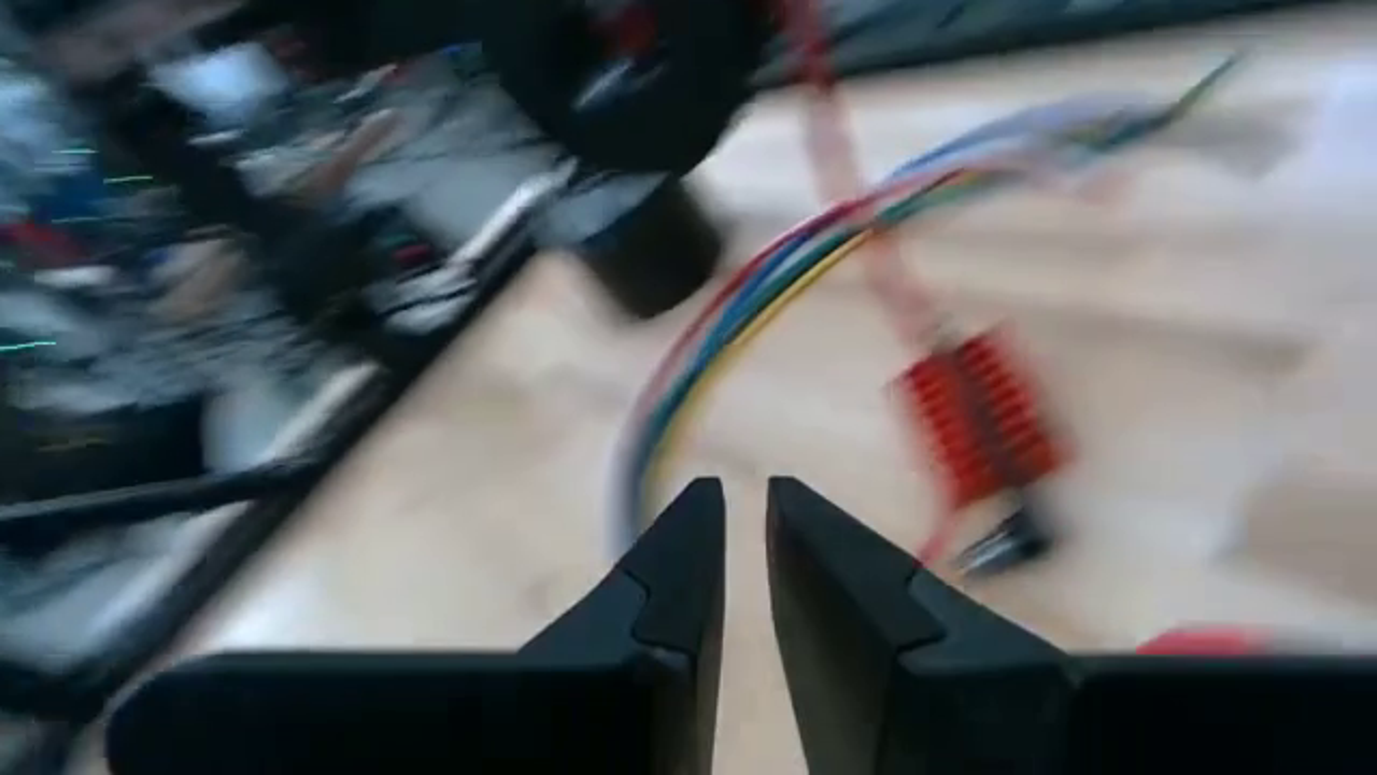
What's the actual width across the black spool @ (652, 257) (centimeters)? Number only.
8.2
Report the depth value at the small red ridged block @ (930, 388). Measure in centimeters. Number only.
28.0
Guess how far the black spool @ (652, 257) is from the lens. Measure in centimeters. Number only.
43.6
